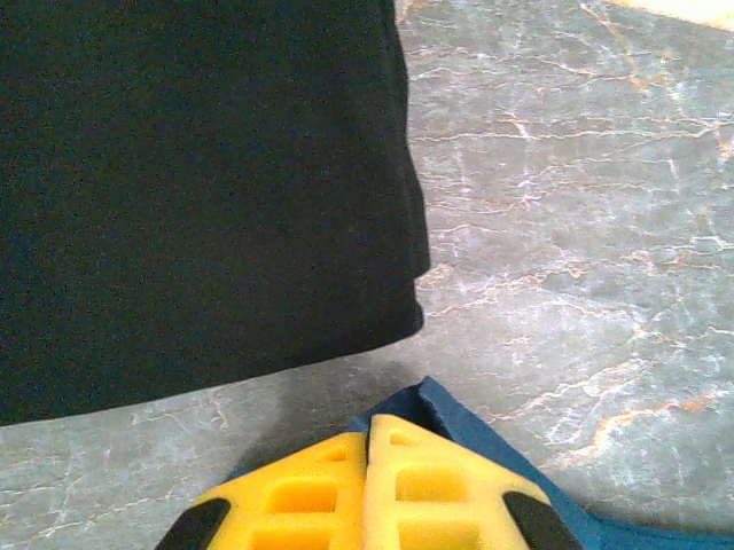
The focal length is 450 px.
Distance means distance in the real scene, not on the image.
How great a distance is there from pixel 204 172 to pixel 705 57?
1.089ft

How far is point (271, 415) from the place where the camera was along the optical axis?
252mm

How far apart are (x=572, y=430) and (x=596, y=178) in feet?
0.510

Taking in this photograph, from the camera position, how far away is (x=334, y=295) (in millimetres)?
181

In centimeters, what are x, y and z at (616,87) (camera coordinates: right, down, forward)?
(16.5, -12.2, 28.9)

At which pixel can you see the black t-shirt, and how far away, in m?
[196, 185], 0.164 m

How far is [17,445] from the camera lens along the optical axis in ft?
0.789

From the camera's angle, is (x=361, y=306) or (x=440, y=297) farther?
(x=440, y=297)

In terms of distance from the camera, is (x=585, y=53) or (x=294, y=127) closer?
(x=294, y=127)

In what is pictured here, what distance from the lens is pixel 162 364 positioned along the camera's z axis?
17.5 centimetres

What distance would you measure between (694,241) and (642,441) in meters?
0.129

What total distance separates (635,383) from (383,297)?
0.611 ft

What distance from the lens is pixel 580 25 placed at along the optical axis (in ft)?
0.957

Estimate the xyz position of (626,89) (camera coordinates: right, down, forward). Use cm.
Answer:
(17.2, -12.1, 29.0)

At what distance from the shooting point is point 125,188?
0.158m

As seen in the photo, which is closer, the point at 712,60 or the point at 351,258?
the point at 351,258

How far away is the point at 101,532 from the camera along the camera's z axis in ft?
0.785

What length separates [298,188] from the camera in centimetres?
17.3
